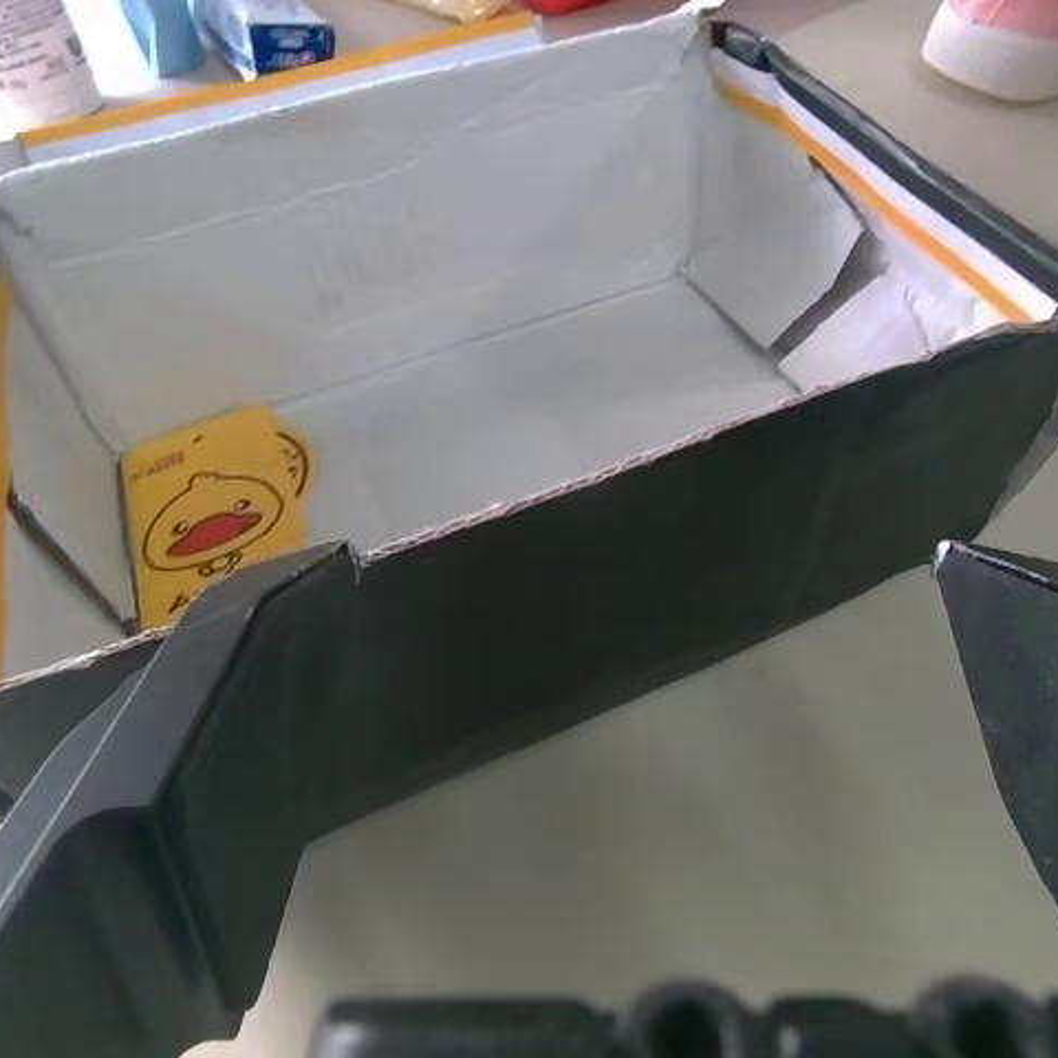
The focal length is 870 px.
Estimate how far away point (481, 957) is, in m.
0.145
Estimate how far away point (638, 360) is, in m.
0.254
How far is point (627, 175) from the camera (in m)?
0.249
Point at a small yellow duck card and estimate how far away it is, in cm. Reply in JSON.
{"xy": [214, 508], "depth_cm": 21.9}
